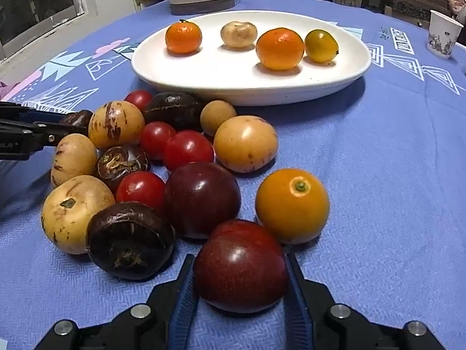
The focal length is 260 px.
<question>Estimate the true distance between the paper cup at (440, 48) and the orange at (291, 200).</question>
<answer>50.2 cm</answer>
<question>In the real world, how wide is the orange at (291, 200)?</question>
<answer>3.5 cm</answer>
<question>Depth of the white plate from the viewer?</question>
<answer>24.7 cm</answer>
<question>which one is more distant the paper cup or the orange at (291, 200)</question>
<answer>the paper cup</answer>
